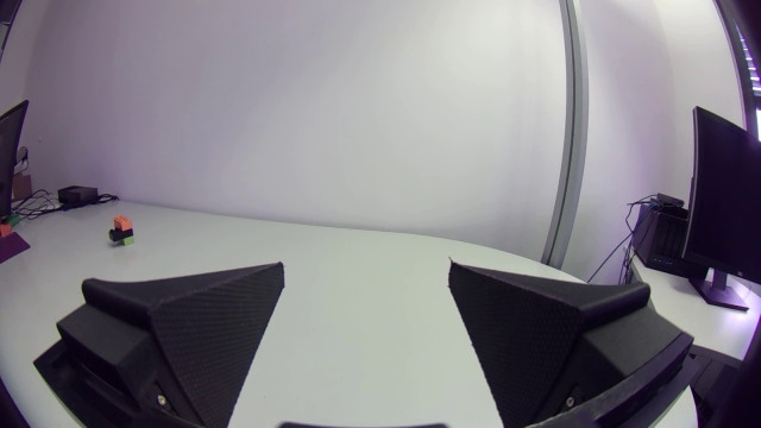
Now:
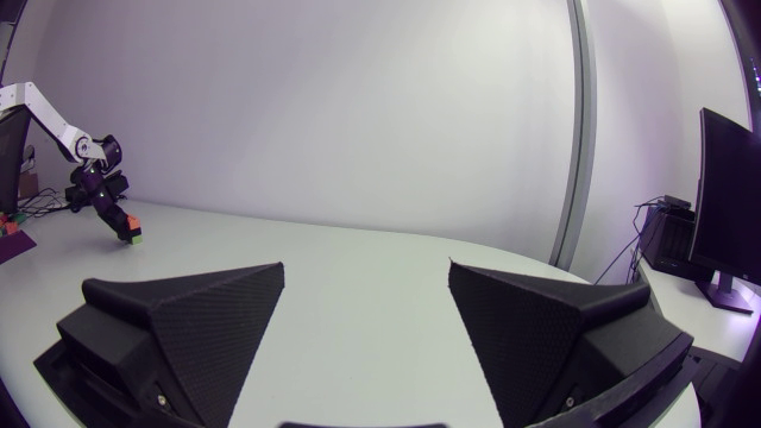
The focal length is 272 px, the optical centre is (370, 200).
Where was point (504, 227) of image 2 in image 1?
[496, 226]
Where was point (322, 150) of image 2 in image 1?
[313, 150]
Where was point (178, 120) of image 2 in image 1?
[170, 120]
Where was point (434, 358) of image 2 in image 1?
[426, 357]
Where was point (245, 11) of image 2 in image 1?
[237, 10]
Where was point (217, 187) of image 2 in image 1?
[208, 187]
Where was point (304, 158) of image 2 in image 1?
[295, 158]
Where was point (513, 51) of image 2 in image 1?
[504, 51]
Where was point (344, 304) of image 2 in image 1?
[335, 304]
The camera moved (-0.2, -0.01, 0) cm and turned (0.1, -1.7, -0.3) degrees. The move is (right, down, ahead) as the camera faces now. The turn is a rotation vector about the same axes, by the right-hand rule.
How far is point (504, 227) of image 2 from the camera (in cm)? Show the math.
Match in image 1: (496, 226)
Lens distortion: too large to triangulate
Estimated depth ≈ 81.7 cm
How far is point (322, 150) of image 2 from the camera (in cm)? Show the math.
Match in image 1: (313, 150)
Lens distortion: small
Without the rotation = (313, 150) rotated by (-0.1, 1.7, 0.3) degrees = (322, 151)
Shift in y = 151 - 150 = 1 px, too small to triangulate
Estimated depth ≈ 76.1 cm
